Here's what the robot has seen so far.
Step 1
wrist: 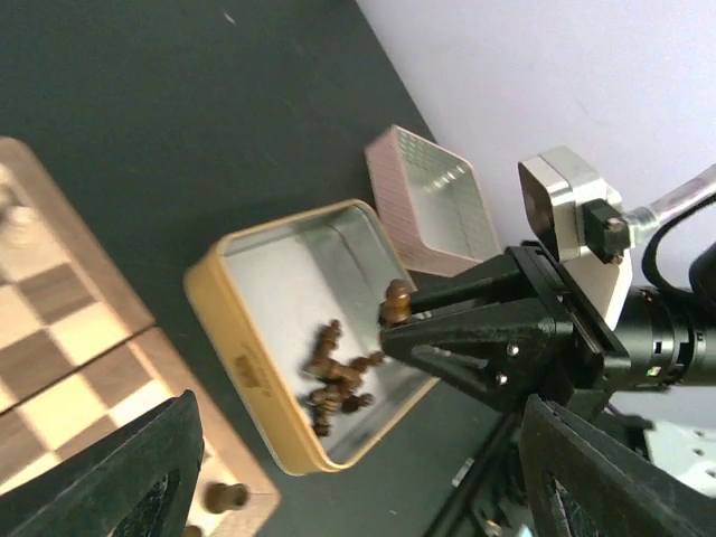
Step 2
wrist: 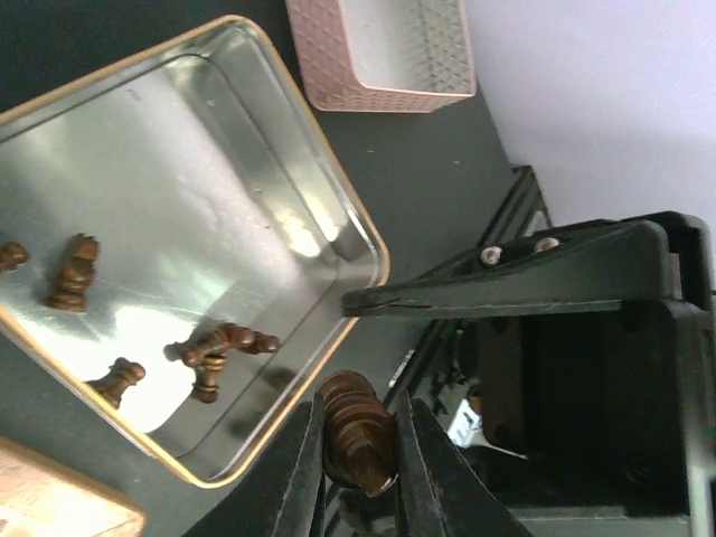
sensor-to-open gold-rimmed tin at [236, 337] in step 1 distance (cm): 30.6
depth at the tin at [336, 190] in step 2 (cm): 29.2
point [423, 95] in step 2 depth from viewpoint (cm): 36.1
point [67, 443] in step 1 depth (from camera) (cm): 22.7
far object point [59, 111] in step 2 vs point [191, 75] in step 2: point [191, 75] in step 2
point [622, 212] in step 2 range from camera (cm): 58.5
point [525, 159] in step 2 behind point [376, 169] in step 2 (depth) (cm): 22.1
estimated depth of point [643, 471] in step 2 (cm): 11.4
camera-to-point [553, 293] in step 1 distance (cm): 21.6
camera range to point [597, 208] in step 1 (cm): 17.9
